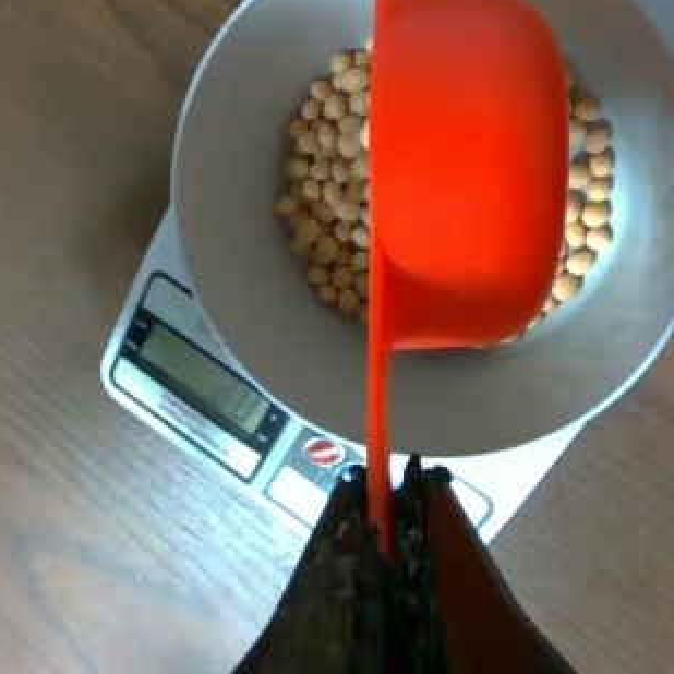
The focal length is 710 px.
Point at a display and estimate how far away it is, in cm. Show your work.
Pixel: (166, 350)
Edges: (147, 337), (260, 419)
Apparent size = √((260 − 147)² + (419 − 337)²) = 140 px
Real size ≈ 5.1 cm
Distance = focal length × real size ÷ apparent size = 710 × 5.1 ÷ 140 = 25.9 cm
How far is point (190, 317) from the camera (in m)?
0.246
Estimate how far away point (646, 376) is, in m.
0.231
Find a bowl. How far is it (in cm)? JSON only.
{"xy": [487, 400], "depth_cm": 17.8}
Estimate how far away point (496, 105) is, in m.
0.097
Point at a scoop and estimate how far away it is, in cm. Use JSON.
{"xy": [467, 125], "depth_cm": 9.6}
